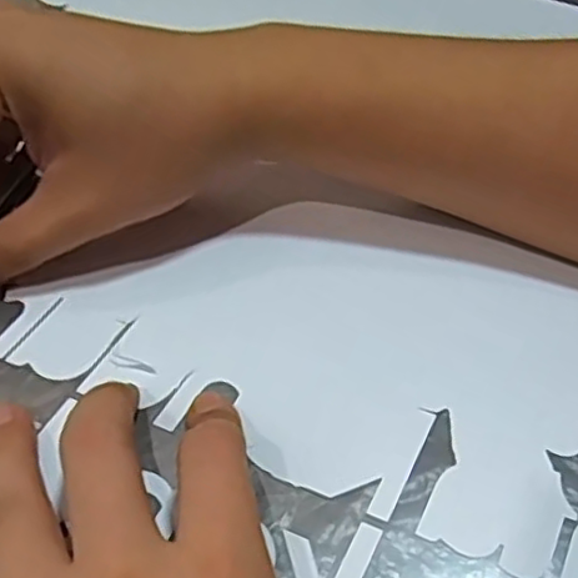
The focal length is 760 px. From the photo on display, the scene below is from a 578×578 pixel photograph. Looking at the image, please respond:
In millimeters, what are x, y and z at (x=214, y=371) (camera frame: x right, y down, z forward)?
(-25, 30, 273)

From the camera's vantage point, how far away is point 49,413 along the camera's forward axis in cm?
26.5

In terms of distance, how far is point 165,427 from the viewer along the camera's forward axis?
0.854 feet

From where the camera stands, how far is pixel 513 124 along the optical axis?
0.869 ft

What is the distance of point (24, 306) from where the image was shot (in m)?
0.295

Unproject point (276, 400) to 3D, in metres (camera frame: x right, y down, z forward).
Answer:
(-0.003, 0.039, 0.264)

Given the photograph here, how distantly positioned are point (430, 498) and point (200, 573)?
0.083 meters

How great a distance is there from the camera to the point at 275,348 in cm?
27.9

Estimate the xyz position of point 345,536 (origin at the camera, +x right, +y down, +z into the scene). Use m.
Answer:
(0.018, 0.077, 0.229)

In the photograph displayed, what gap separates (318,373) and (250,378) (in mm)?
24

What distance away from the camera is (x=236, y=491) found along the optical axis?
20.6 cm

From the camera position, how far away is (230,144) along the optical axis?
0.282 meters

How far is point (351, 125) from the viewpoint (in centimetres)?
27.6

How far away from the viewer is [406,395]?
26.4 centimetres
